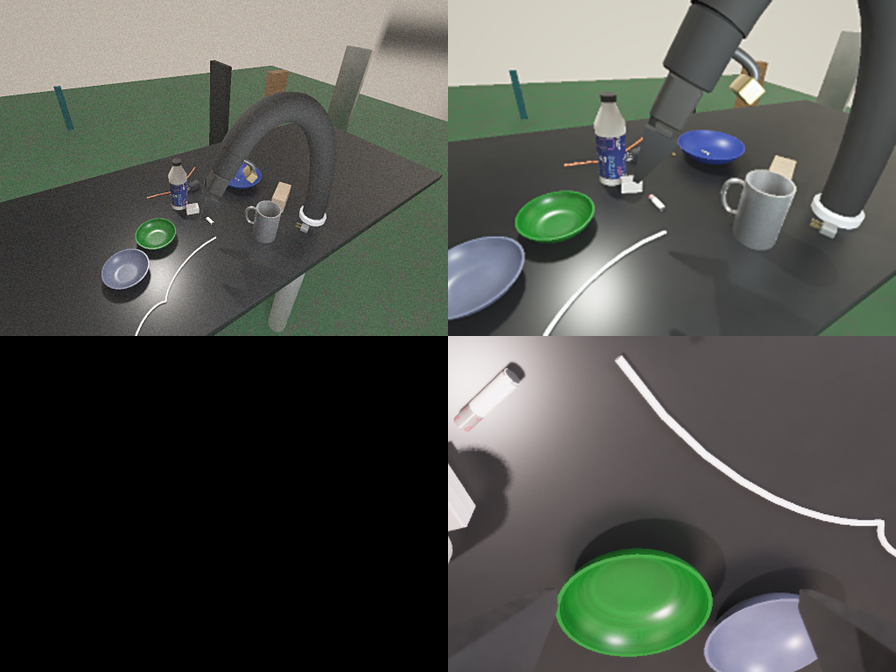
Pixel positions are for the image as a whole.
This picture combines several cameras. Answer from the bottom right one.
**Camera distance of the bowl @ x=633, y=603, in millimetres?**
approx. 355 millimetres

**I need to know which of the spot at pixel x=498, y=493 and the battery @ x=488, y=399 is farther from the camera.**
the spot at pixel x=498, y=493

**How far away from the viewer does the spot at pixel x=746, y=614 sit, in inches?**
approx. 15.0 inches

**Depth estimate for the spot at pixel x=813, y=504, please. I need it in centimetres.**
approx. 31.6 centimetres

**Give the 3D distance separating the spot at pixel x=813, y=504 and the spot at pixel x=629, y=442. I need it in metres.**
approx. 0.147 metres

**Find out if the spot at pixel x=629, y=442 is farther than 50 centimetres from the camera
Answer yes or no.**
no

